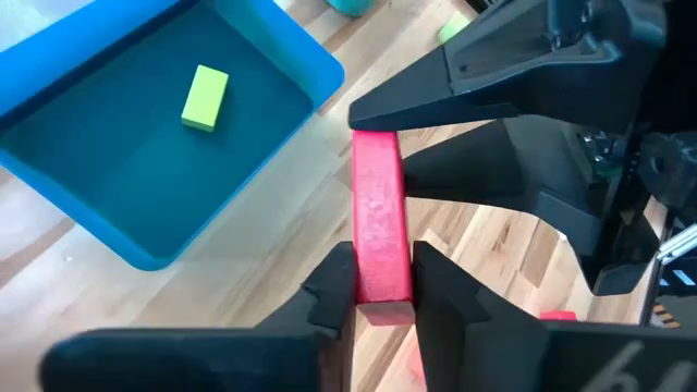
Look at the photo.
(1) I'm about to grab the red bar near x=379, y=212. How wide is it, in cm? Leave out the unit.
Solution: 1.5
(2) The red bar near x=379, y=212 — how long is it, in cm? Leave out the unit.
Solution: 5.9
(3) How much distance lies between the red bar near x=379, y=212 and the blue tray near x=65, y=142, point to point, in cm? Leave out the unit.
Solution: 33.0
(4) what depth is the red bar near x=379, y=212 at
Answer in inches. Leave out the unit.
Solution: 3.9
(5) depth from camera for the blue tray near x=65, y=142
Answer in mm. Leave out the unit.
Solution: 302
